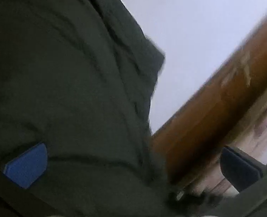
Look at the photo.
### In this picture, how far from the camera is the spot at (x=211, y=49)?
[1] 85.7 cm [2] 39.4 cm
[1] 85.7 cm

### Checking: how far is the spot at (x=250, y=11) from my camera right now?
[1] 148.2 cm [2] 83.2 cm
[2] 83.2 cm

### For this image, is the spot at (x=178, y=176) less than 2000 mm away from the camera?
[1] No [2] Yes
[2] Yes

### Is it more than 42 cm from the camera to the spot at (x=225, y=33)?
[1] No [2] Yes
[2] Yes

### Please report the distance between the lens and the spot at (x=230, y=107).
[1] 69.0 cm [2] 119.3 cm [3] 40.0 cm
[2] 119.3 cm

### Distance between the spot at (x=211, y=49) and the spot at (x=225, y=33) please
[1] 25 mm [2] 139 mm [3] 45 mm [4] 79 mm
[4] 79 mm

